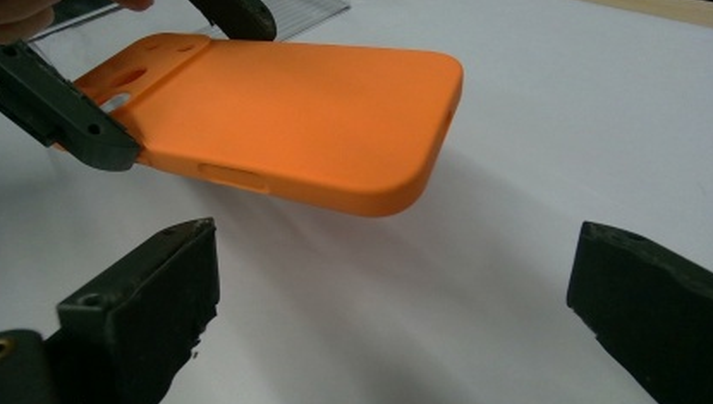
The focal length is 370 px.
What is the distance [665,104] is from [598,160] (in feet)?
0.227

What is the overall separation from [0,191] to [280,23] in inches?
10.22

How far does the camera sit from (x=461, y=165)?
21.1cm

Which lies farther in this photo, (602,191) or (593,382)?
(602,191)

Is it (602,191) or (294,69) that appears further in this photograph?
(602,191)

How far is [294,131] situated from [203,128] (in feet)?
0.100

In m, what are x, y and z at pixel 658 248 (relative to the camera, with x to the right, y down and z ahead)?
(0.062, 0.010, 0.076)

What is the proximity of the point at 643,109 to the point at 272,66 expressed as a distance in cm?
22.0

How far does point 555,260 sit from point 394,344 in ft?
0.268

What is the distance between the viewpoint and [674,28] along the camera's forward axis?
10.73 inches

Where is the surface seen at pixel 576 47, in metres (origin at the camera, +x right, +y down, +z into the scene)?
(0.161, -0.113, 0.273)

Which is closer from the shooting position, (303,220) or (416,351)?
(416,351)

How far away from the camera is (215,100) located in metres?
0.126

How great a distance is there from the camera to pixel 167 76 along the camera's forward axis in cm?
14.1

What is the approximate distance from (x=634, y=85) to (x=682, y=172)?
0.255 feet

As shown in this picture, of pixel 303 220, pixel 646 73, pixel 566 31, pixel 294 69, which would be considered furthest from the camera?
pixel 566 31

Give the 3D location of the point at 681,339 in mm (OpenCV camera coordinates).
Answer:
(60, 26, 69)

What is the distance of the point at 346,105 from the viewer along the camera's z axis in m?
0.114

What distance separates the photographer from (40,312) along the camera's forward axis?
18.4 cm

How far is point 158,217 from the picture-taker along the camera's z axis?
0.707 ft

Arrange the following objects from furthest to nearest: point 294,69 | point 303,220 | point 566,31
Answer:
point 566,31 > point 303,220 > point 294,69

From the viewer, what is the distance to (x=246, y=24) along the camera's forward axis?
0.162 m

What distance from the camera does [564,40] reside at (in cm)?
28.1
